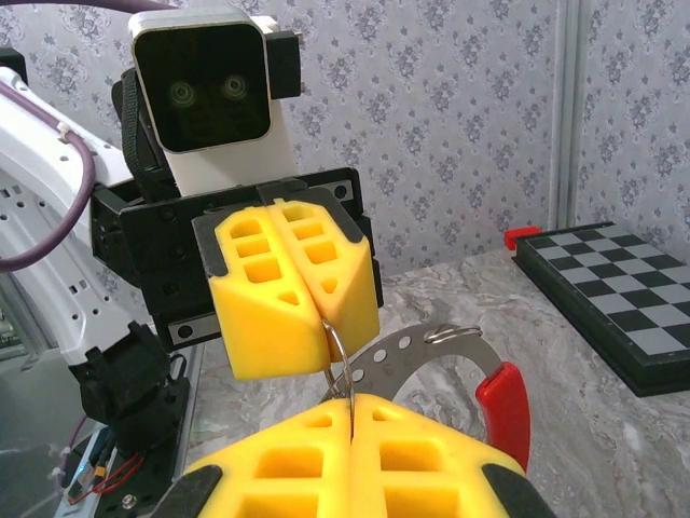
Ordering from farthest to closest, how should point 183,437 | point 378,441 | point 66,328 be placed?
point 183,437 → point 66,328 → point 378,441

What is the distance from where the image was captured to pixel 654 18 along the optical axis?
59.7 cm

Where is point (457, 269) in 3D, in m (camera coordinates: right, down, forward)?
(0.202, 0.018, 0.766)

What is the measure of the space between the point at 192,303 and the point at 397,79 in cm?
64.3

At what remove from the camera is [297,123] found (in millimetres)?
702

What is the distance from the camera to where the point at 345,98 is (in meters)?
0.703

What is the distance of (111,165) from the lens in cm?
30.6

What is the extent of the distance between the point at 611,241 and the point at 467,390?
0.389m

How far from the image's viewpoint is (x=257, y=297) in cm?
11.3

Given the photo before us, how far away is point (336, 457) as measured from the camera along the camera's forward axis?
66 mm

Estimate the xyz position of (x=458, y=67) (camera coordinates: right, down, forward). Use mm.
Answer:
(194, -331, 722)

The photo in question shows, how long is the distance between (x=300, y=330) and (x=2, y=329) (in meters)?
0.899

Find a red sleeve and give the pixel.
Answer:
[505, 410]

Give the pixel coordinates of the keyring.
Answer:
(346,362)

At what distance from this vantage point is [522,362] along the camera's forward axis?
0.524 metres

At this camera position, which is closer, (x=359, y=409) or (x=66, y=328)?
(x=359, y=409)

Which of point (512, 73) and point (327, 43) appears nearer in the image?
point (327, 43)

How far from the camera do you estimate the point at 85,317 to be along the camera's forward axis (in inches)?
16.11

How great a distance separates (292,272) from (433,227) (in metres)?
0.734
